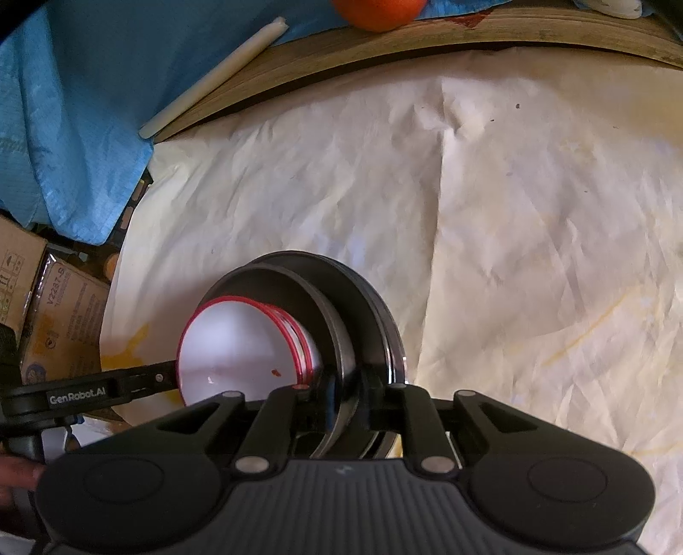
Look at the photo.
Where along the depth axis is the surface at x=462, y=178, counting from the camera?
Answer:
19.1 centimeters.
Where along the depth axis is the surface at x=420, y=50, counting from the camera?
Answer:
20.1 centimeters.
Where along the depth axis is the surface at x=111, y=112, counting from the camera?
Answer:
26.7 centimeters.
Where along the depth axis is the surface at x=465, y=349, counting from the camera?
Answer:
16.8 centimeters.
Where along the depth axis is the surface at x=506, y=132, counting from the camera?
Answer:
18.2 centimeters.
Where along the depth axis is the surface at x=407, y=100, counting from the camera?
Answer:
21.8 centimeters.
